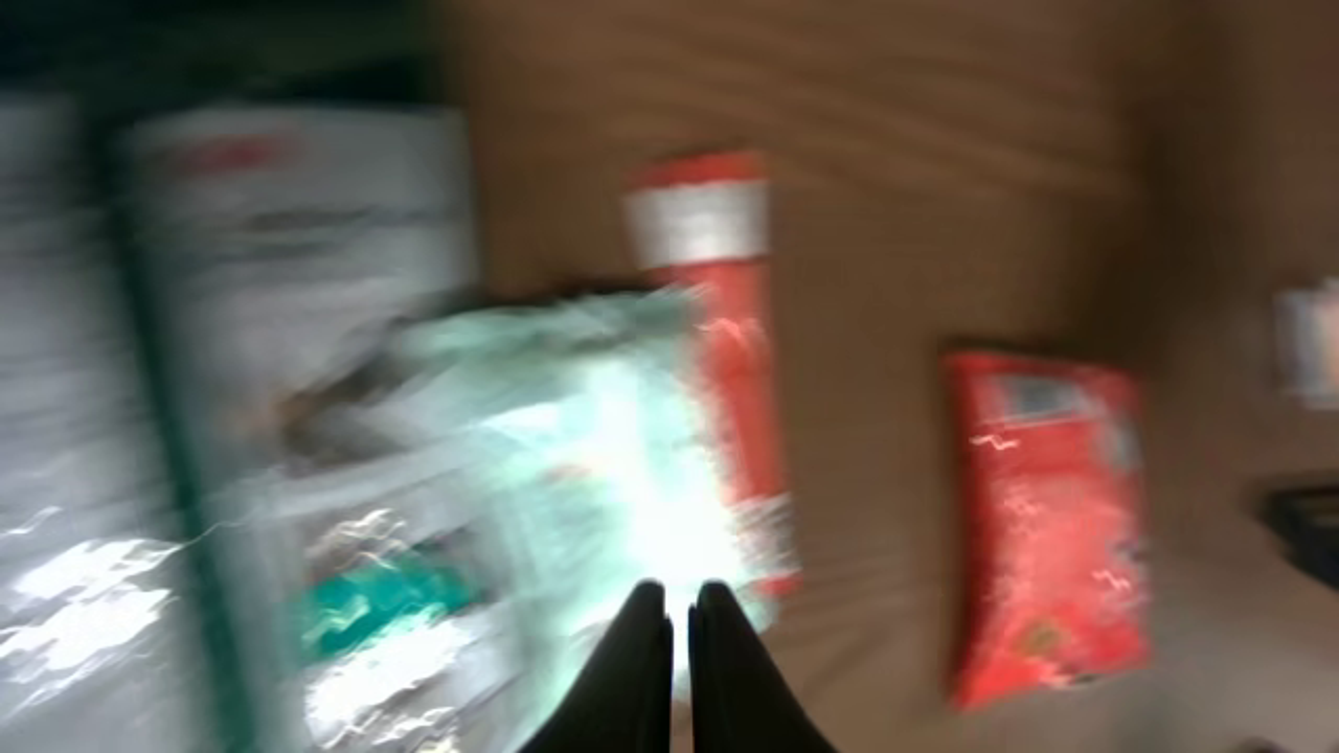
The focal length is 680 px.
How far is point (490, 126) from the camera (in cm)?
19.8
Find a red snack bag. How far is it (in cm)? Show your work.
Position in the image: (1057, 588)
Edges: (1045, 361), (1051, 685)
Apparent size = √((1051 − 1045)² + (685 − 361)²) = 324 px
Actual size ≈ 16.3 cm
Distance from the camera = focal length × actual size ÷ apparent size = 680 × 16.3 ÷ 324 = 34.2 cm
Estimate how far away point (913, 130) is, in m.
0.287
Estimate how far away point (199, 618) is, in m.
0.157
